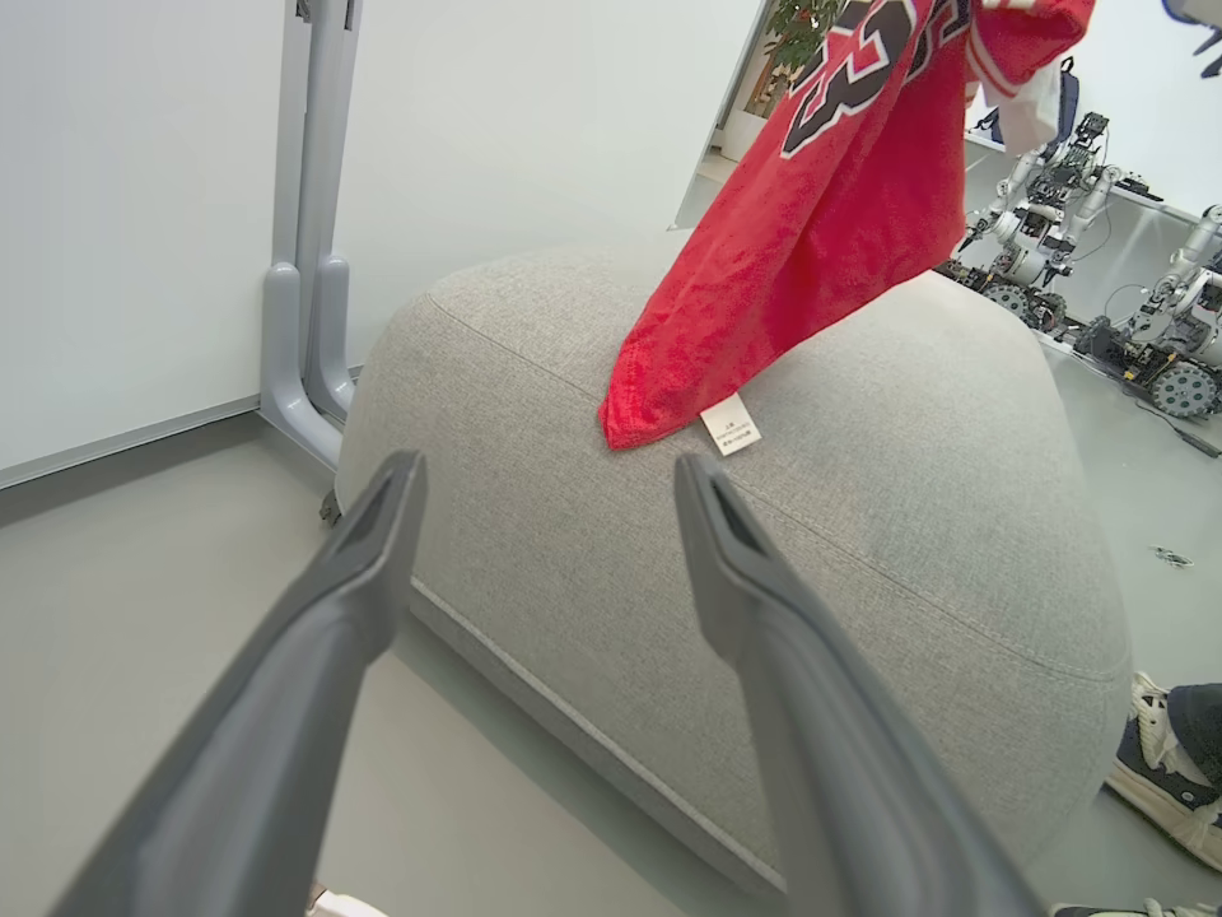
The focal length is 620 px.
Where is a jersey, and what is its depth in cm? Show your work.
Pixel: (812, 229)
Opposite edges: (746, 153), (924, 271)
Span in the image = sqrt((924 - 746)^2 + (271 - 153)^2) = 214 px
True span: about 11.8 cm
Depth = focal length * true span / span in the image = 620 * 11.8 / 214 = 34.2 cm
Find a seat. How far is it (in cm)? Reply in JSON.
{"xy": [549, 473], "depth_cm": 41.8}
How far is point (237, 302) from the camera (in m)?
0.66
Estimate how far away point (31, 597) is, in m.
0.54
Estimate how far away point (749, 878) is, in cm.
43.0
